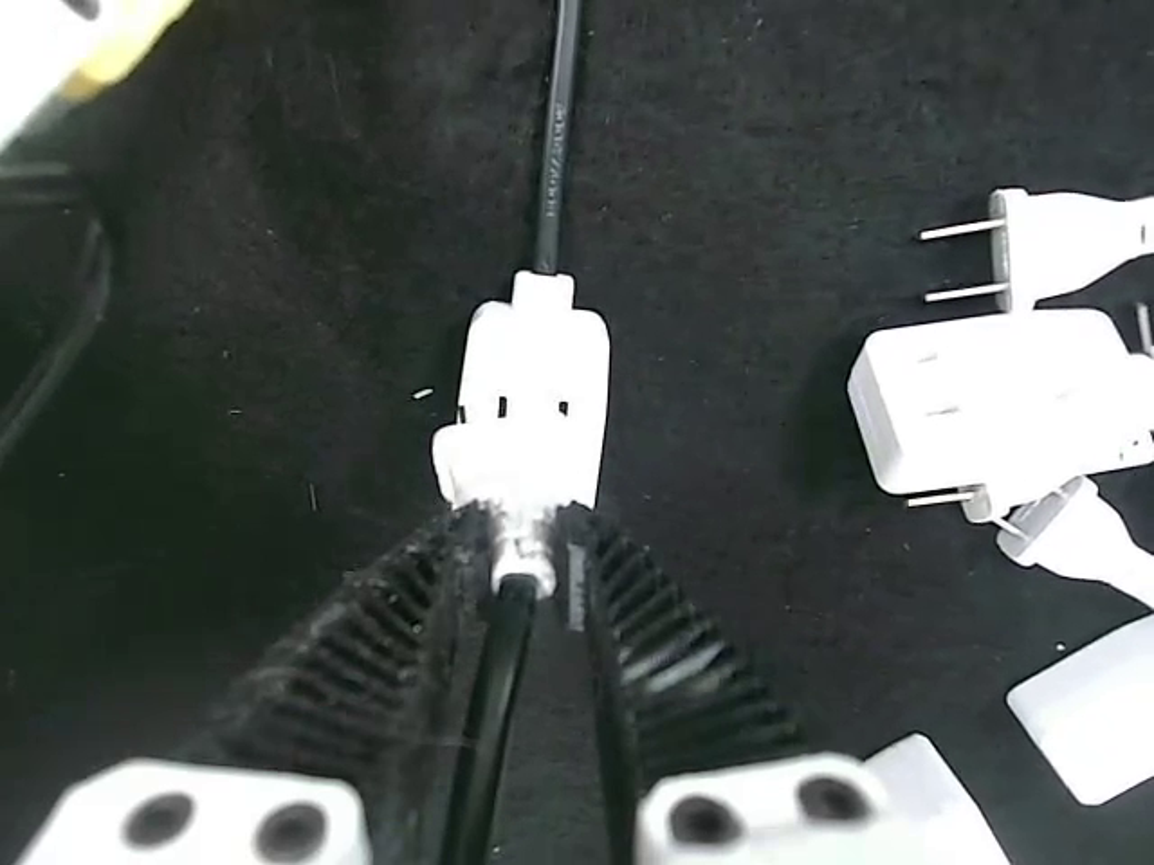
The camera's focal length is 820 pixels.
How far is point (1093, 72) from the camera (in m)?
0.156
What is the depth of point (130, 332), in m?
0.170
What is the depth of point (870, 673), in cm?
21.1
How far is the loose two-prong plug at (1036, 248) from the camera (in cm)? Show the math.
Physical span ≈ 2.1 cm
Edges: (1036, 193), (1036, 303)
Span in the image = 303 - 193 = 110 px
Distance from the camera = focal length * physical span / span in the image = 820 * 2.1 / 110 = 15.7 cm
